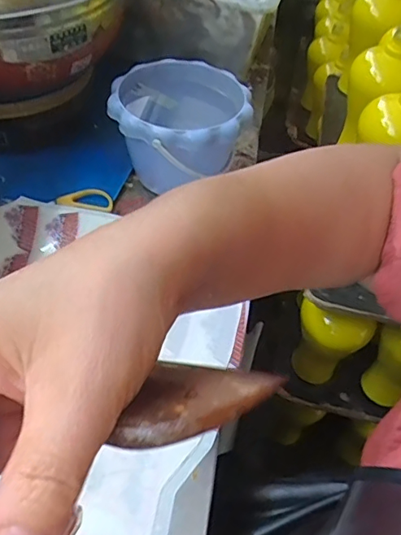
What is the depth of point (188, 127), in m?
0.567
